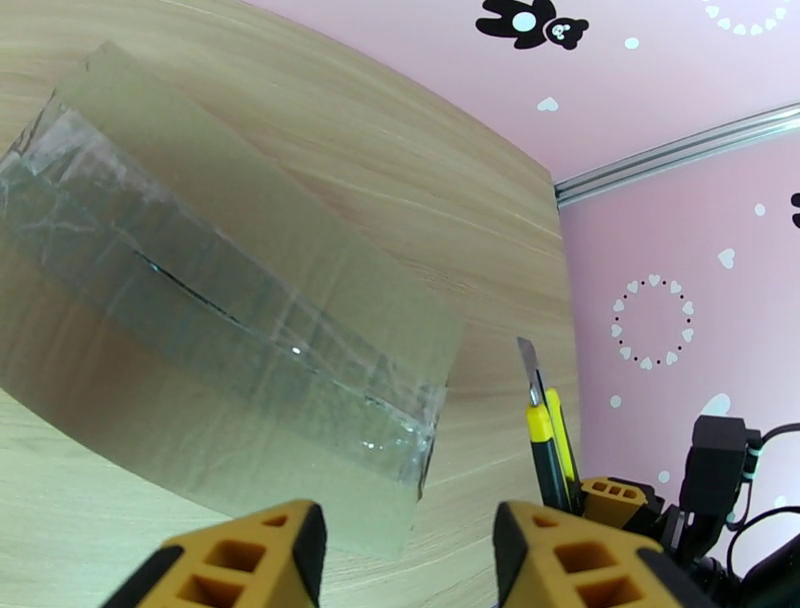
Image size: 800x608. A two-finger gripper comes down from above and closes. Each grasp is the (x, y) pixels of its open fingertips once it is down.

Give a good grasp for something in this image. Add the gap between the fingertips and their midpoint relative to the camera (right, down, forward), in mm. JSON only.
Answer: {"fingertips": [[478, 364], [508, 370]], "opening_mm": 31, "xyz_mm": [53, 34, 245]}

